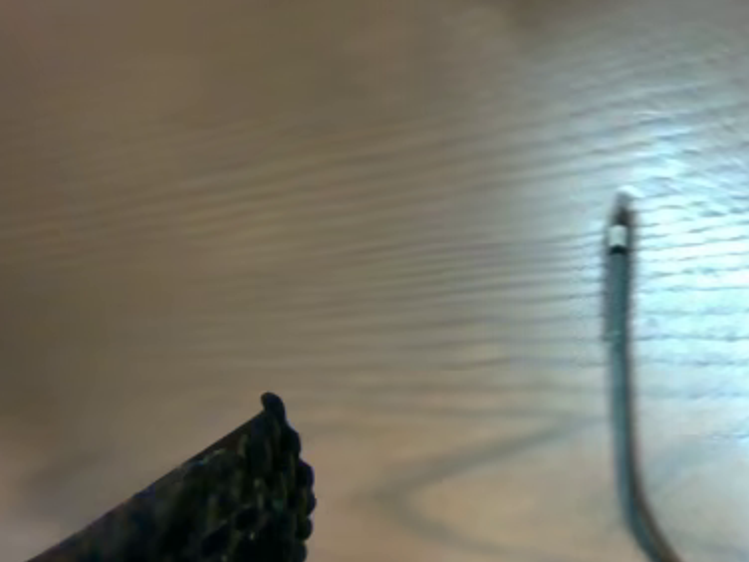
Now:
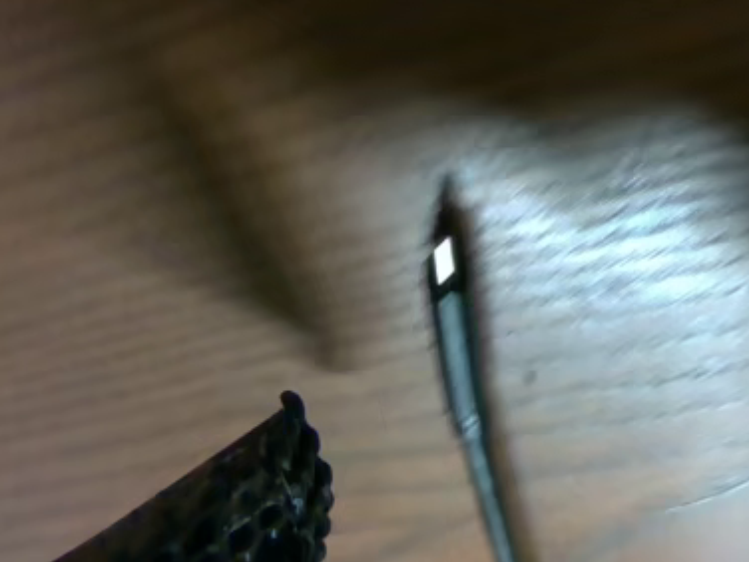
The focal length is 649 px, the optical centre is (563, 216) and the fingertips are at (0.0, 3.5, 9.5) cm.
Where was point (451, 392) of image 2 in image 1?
[606, 324]
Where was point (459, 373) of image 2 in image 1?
[613, 312]
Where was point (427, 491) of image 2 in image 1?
[576, 393]
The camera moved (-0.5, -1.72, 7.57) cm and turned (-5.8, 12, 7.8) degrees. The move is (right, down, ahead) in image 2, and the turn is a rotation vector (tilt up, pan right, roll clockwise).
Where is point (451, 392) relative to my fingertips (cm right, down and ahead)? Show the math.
Same point in image 1: (606, 324)
Lens distortion: small
Corrected for the turn = (606, 324) rotated by (5.8, -12, -7.8) degrees = (480, 260)
Disparity in y = 260 - 392 = -132 px
Pixels from centre = 260 - 216 = 44 px
Depth = (focal length * move down - pixels from centre * move ahead) / disparity = (649 * (-1.72) - 44 * 7.57) / (-132) = (-1116.28 - 333.08) / (-132) = -1449.36 / (-132) = 11.0 cm
Right of the camera = (x - centre x) * depth / focal length = (451 - 563) * 11.0 / 649 = -1.9 cm
Down from the camera = (y - centre y) * depth / focal length = (392 - 216) * 11.0 / 649 = 3.0 cm
From the fingertips = (right, down, depth) - fingertips = (-1.9, 3.0, 11.0) - (0.0, 3.5, 9.5) = (-1.9, -0.5, 1.5) cm
Between the fingers? no
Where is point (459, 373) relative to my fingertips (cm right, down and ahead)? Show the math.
Same point in image 1: (613, 312)
Lens distortion: small
Corrected for the turn = (613, 312) rotated by (5.8, -12, -7.8) degrees = (485, 247)
Disparity in y = 247 - 373 = -126 px
Pixels from centre = 247 - 216 = 31 px
Depth = (focal length * move down - pixels from centre * move ahead) / disparity = (649 * (-1.72) - 31 * 7.57) / (-126) = (-1116.28 - 234.67) / (-126) = -1350.95 / (-126) = 10.7 cm
Right of the camera = (x - centre x) * depth / focal length = (459 - 563) * 10.7 / 649 = -1.7 cm
Down from the camera = (y - centre y) * depth / focal length = (373 - 216) * 10.7 / 649 = 2.6 cm
From the fingertips = (right, down, depth) - fingertips = (-1.7, 2.6, 10.7) - (0.0, 3.5, 9.5) = (-1.7, -0.9, 1.2) cm
Between the fingers? no
